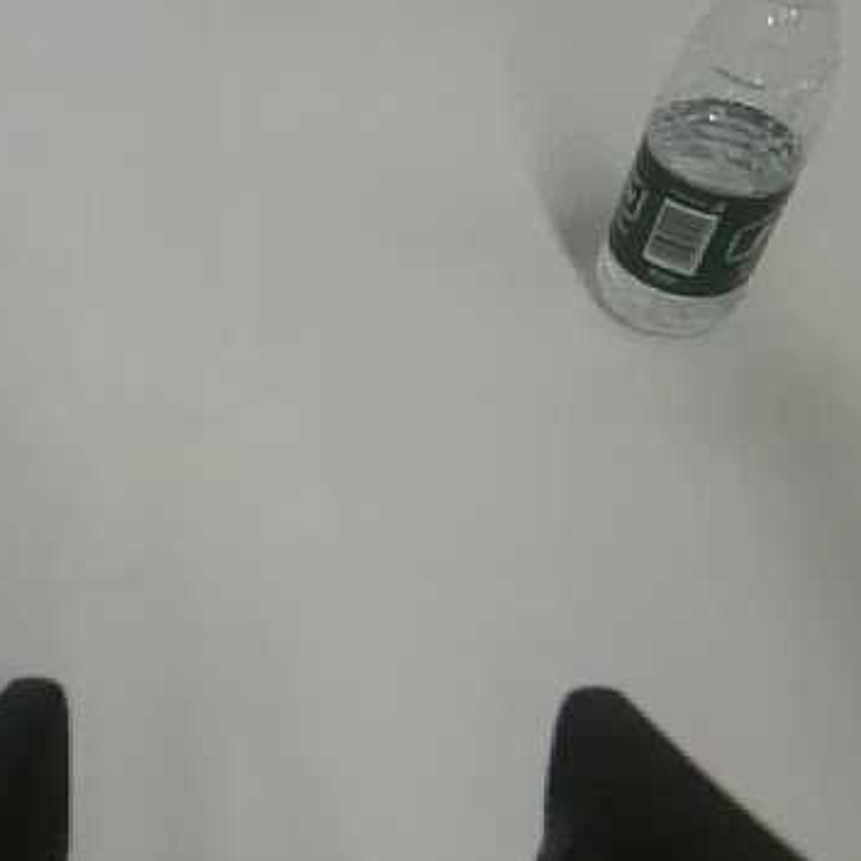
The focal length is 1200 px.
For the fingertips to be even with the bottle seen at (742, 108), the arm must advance 33.3cm.
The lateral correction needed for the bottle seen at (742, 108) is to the right.
